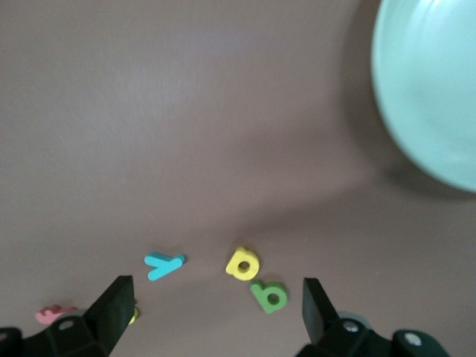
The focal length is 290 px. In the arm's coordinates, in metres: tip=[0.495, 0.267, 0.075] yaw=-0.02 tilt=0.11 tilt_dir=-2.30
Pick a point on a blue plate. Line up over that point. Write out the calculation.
Blue plate: pixel (424, 44)
Where the gripper would land: (232, 231)
Error right in the image ~ 0.135 m
Error up in the image ~ 0.141 m
Image right, in the arm's axes = (cos(yaw), sin(yaw)) = (cos(-0.02), sin(-0.02)) = (1.000, -0.020)
Image up, in the arm's axes = (-sin(yaw), cos(yaw)) = (0.020, 1.000)
Move = error right * image right + error up * image up = 0.135 * (1.000, -0.020) + 0.141 * (0.020, 1.000) = (0.138, 0.138) m
Goal = tip + move = (0.495, 0.267) + (0.138, 0.138) = (0.633, 0.405) m
Distance to move = sqrt(0.138**2 + 0.138**2) = 0.195 m
Already lined up (within 0.02 m)? 0.195 >= 0.02, so no
